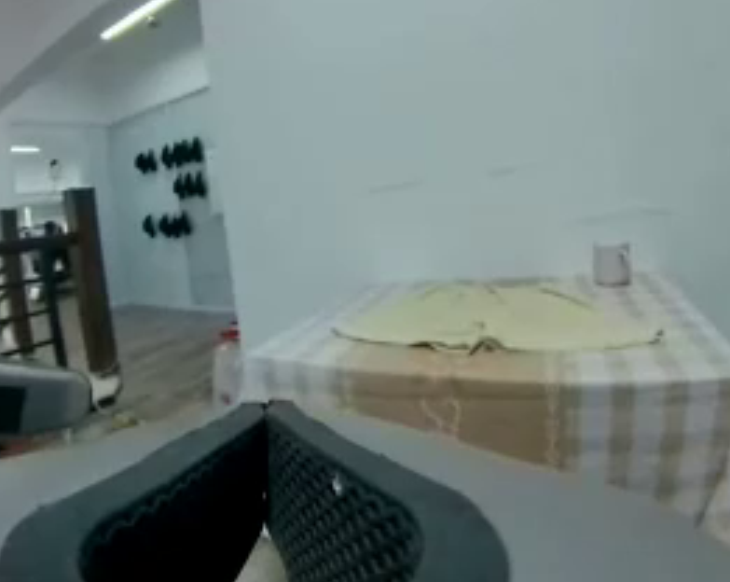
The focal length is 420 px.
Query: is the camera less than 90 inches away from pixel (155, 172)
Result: no
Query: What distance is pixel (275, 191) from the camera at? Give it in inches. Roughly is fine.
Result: 55 inches
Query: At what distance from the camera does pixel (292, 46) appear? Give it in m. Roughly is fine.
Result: 1.23 meters
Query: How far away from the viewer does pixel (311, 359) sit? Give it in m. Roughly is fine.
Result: 0.76 meters
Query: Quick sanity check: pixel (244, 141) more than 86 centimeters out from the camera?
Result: yes
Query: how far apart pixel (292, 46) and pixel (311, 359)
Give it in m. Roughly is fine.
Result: 1.05 meters
